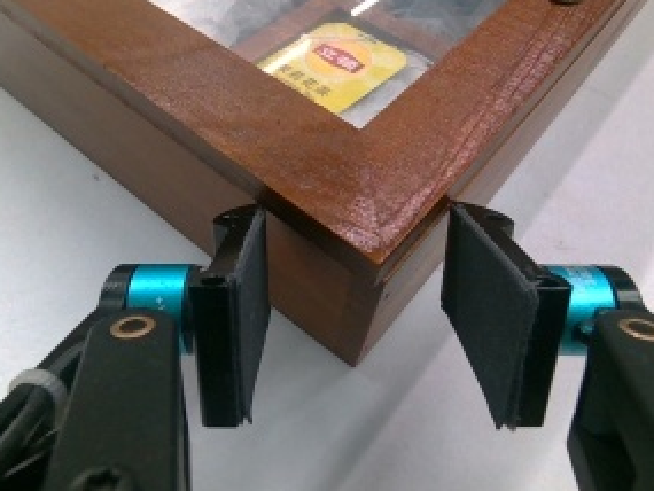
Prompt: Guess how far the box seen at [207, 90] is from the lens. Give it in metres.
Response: 0.110 metres.

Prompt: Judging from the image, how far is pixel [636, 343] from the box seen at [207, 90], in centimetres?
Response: 9.3 centimetres.

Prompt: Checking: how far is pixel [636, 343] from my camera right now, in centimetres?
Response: 6.7 centimetres.

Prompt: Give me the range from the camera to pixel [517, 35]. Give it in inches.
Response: 5.0 inches.

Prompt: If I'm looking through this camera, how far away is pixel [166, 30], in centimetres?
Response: 10.7 centimetres.

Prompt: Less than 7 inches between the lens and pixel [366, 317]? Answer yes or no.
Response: Yes.

